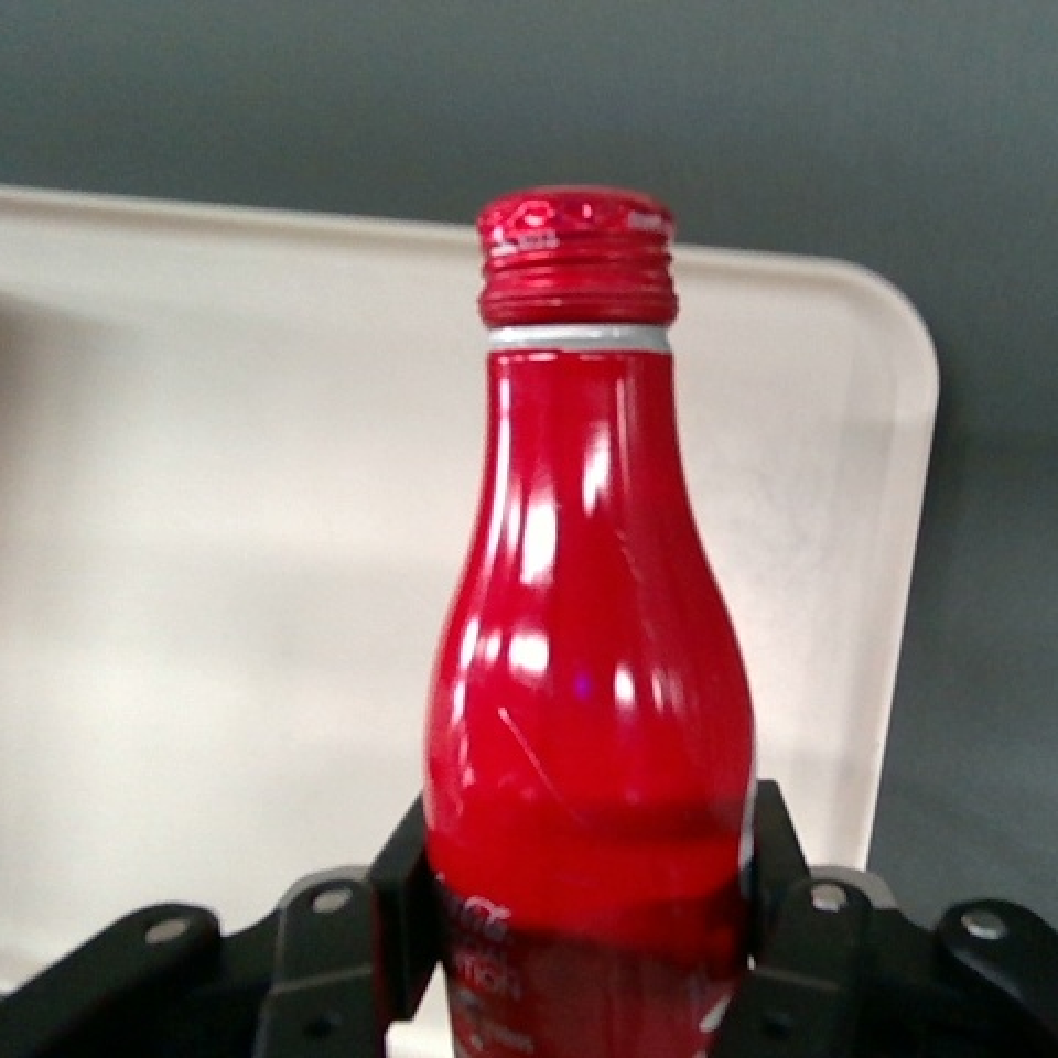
1. Work out how far the ribbed red cap at pixel column 574, row 243 is from the camera's viewpoint. Roughly is fine.
roughly 4 inches
2. Determine the length of the ribbed red cap at pixel column 574, row 243. Roughly is fine.
roughly 1 inch
